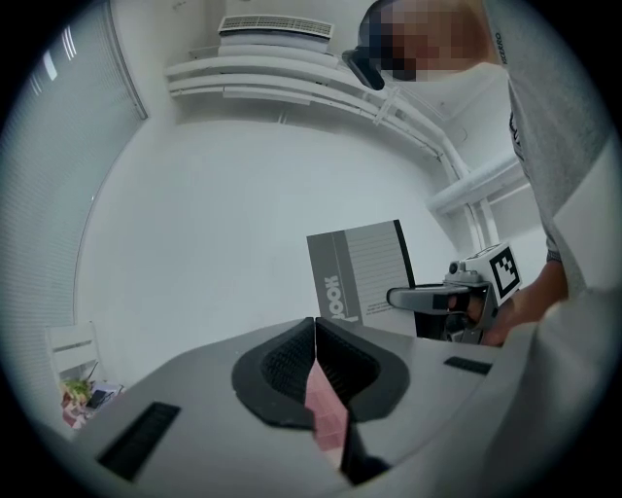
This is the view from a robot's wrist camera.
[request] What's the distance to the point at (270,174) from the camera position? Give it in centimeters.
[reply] 96.1 centimeters
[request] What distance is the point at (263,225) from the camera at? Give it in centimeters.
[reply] 85.4 centimeters
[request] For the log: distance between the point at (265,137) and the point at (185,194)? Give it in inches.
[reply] 31.0 inches
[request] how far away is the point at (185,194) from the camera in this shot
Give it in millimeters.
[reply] 767 millimeters
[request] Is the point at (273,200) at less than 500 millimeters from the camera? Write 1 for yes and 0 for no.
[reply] 0
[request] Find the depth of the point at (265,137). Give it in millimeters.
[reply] 1054 millimeters
